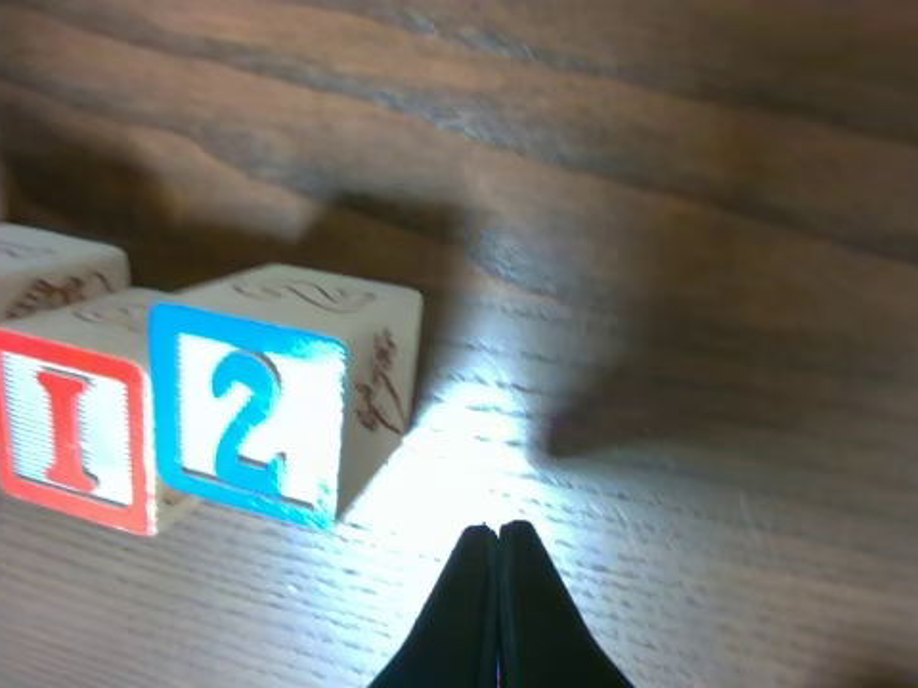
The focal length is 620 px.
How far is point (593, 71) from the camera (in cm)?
9.1
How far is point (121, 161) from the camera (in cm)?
11.4
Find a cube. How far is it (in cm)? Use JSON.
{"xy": [285, 343], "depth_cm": 8.1}
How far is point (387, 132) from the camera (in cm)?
10.1
